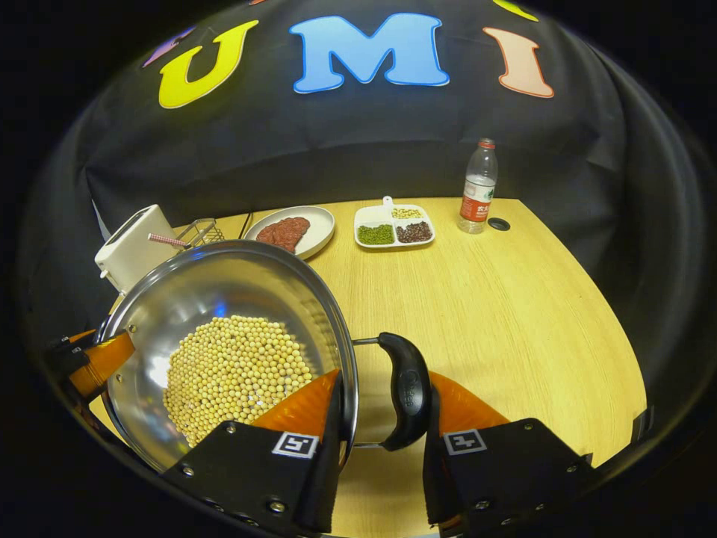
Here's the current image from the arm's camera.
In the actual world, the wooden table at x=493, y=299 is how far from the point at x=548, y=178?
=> 51.0 cm
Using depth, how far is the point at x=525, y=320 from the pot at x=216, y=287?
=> 40.7 cm
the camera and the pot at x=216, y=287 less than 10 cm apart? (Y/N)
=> N
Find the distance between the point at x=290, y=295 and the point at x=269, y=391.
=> 9.4 cm
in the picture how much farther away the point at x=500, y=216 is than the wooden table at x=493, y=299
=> 18.1 cm
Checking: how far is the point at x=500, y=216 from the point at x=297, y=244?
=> 48.8 cm
